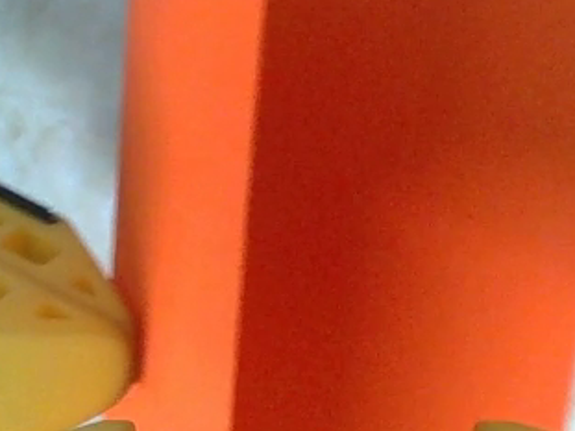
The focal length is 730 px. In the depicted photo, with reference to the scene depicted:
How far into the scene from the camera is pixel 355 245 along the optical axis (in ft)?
0.539

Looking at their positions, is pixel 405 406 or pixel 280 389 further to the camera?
pixel 280 389

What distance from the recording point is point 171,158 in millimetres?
133

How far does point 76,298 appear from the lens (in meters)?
0.137

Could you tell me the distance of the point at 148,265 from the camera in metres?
0.140

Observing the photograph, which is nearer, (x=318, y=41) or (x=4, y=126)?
(x=318, y=41)

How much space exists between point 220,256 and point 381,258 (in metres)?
0.048

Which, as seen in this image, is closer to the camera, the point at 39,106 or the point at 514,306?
the point at 514,306

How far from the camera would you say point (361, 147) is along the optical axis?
16.2 cm

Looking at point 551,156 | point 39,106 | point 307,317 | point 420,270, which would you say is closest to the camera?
point 551,156

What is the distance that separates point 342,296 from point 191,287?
49mm

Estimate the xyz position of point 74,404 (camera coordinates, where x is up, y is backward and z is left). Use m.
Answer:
(-0.034, -0.132, 0.038)

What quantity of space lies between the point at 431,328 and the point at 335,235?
0.032m

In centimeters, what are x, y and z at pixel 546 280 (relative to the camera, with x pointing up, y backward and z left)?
(-1.2, -13.1, -4.7)

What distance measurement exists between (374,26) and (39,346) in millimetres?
94

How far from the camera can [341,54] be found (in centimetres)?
16.4

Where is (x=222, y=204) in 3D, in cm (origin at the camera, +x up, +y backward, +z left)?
(0.2, -12.1, 1.1)

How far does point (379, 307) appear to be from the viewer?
160 millimetres

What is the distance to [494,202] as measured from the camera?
138 millimetres

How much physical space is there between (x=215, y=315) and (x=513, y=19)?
7.6 cm

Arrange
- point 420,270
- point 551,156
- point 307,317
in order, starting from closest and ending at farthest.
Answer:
point 551,156 → point 420,270 → point 307,317

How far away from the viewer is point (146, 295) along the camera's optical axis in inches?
5.51

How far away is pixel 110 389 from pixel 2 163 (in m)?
0.204
